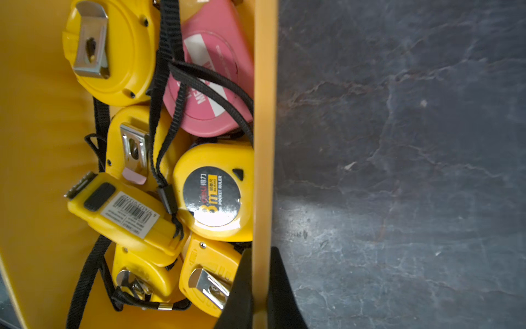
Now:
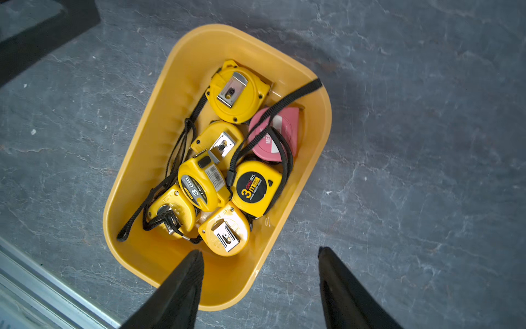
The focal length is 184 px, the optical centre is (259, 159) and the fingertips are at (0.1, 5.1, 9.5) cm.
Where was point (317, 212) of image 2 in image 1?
[341, 211]
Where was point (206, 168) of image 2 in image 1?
[105, 206]
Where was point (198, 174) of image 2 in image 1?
[96, 224]
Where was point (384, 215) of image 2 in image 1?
[504, 163]
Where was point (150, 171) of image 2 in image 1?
[75, 238]
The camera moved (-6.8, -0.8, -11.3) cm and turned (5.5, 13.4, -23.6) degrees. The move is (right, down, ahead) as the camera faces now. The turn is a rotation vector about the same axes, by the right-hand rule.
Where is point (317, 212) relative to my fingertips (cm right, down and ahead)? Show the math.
Match in image 1: (341, 211)
Lens distortion: small
With the camera's turn undone = (341, 211) rotated by (-5.5, -13.4, 23.6) degrees = (267, 246)
Parallax in x = 267 - 317 = -50 px
Pixels from centre = 267 - 259 = 8 px
Depth = (focal length * move right - pixels from centre * move ahead) / parallax = (184 * (-6.8) - 8 * (-11.3)) / (-50) = (-1251.2 - (-90.4)) / (-50) = -1160.8 / (-50) = 23.2 cm
Right of the camera ~ 7.3 cm
Down from the camera ~ 6.3 cm
Offset = (right, down, depth) - fingertips = (7.3, 6.3, 23.2) - (0.1, 5.1, 9.5) = (7.2, 1.2, 13.7) cm
Would closing now pinch that exact spot? no
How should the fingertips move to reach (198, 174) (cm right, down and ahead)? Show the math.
Match in image 1: (96, 224)
Lens distortion: small
With the camera's turn undone = (96, 224) rotated by (-5.5, -13.4, 23.6) degrees = (-33, 161)
Parallax in x = -33 - 198 = -231 px
Pixels from centre = -33 - 259 = -292 px
Depth = (focal length * move right - pixels from centre * move ahead) / parallax = (184 * (-6.8) - (-292) * (-11.3)) / (-231) = (-1251.2 - 3299.6) / (-231) = -4550.8 / (-231) = 19.7 cm
Right of the camera = (x - centre x) * depth / focal length = (198 - 259) * 19.7 / 184 = -6.5 cm
Down from the camera = (y - centre y) * depth / focal length = (174 - 159) * 19.7 / 184 = 1.6 cm
Offset = (right, down, depth) - fingertips = (-6.5, 1.6, 19.7) - (0.1, 5.1, 9.5) = (-6.6, -3.5, 10.2) cm
Would closing now pinch that exact spot? no
